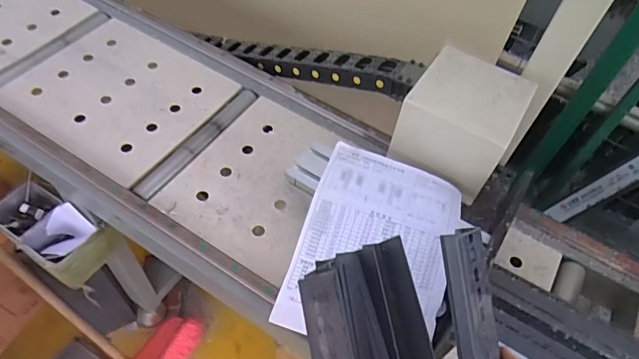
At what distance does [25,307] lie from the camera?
1.22 metres

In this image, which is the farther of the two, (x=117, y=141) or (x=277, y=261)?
(x=117, y=141)

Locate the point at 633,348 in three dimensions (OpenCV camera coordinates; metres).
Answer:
(0.426, 0.229, 0.630)

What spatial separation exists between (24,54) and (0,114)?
17.4cm

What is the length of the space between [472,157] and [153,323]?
1064mm

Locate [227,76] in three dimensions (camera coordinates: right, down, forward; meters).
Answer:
(-0.183, -0.205, 0.920)

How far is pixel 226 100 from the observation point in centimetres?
88.6

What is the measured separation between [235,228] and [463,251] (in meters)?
0.47

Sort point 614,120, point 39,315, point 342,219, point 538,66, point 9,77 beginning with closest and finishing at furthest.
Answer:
1. point 342,219
2. point 538,66
3. point 9,77
4. point 614,120
5. point 39,315

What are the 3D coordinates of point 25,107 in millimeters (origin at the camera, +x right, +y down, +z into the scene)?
(-529, -129, 836)

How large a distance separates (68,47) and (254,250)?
0.58m

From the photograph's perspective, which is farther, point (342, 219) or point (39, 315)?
point (39, 315)

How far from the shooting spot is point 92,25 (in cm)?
96.5

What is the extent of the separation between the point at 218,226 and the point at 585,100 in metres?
0.91

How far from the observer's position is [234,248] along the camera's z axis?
0.71 m

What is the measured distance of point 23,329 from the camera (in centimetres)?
129.0

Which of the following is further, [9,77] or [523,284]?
[9,77]

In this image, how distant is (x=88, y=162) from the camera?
76.0 centimetres

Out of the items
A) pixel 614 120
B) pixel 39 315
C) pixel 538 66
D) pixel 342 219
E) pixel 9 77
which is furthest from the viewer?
pixel 39 315

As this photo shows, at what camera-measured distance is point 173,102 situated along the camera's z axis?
2.868 feet

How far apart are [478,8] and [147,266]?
1070 mm

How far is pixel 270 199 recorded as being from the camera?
776 millimetres

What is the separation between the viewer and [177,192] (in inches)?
30.24
